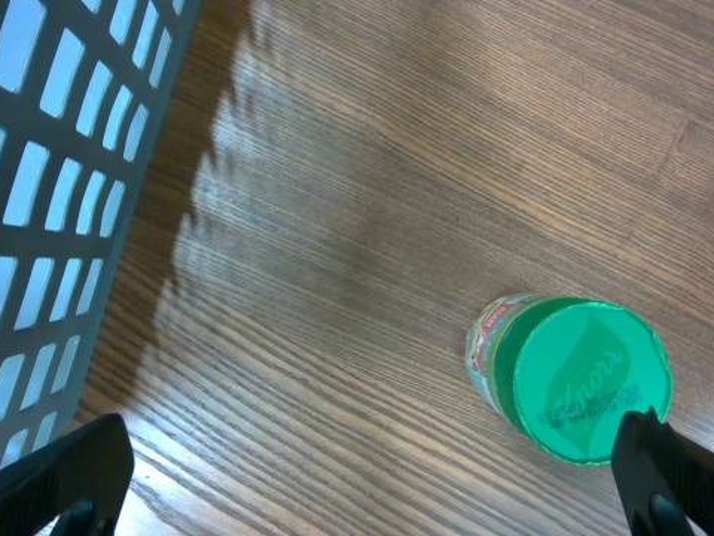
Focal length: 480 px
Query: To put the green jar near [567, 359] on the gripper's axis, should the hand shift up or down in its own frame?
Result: Down.
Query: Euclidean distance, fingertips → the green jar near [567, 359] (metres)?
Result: Roughly 0.124m.
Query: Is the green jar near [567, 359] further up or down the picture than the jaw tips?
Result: Up.
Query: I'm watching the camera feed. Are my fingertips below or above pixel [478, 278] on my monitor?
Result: Below.
